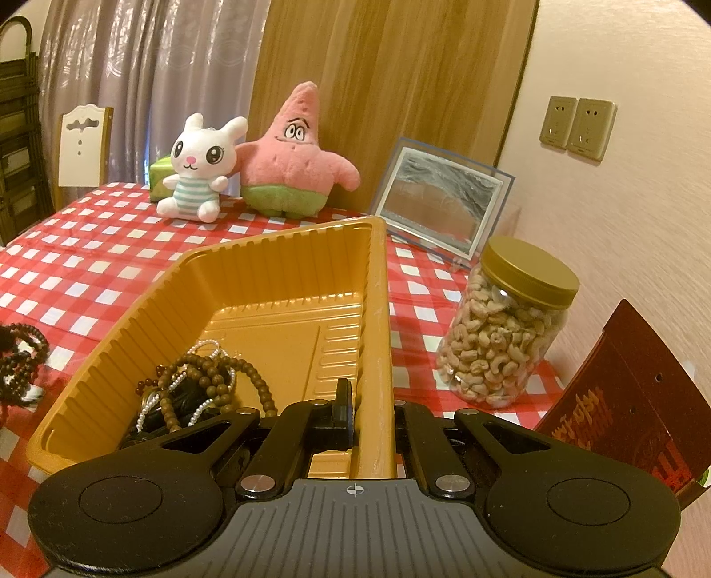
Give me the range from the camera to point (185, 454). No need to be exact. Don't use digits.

Six centimetres

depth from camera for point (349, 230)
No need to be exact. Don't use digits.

Twenty-six centimetres

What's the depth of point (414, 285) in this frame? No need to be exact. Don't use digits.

Forty-five centimetres

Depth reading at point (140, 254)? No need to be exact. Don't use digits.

Thirty-eight centimetres

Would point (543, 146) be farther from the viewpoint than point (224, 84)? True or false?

False

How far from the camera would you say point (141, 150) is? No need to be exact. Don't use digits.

One hundred twenty-four centimetres

